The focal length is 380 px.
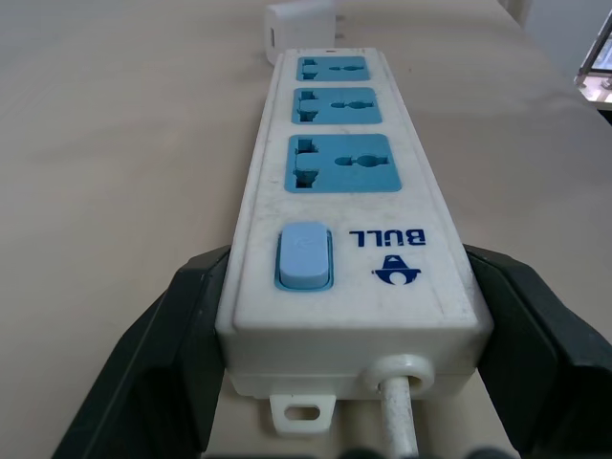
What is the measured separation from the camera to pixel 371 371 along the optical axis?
0.268 feet

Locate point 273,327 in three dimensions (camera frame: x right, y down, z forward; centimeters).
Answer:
(-0.6, 1.9, 7.4)

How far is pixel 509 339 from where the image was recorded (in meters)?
0.07

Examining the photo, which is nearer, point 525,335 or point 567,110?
point 525,335

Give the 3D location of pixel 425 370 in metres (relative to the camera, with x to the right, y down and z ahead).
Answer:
(0.025, 0.030, 0.080)

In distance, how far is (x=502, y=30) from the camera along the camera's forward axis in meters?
0.35

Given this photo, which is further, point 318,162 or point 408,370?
point 318,162

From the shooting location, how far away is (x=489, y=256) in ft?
0.27

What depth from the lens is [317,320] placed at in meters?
0.07

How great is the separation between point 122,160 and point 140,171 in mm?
14

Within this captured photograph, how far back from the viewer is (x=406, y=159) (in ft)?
0.39

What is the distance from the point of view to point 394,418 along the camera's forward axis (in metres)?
0.07

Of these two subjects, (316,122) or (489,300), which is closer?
(489,300)

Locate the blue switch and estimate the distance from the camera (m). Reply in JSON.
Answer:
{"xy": [303, 255], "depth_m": 0.083}

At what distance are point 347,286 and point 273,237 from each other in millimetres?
23

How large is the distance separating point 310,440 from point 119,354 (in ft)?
0.18

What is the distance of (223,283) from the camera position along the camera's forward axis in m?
0.09

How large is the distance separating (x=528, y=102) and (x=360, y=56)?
0.13 metres
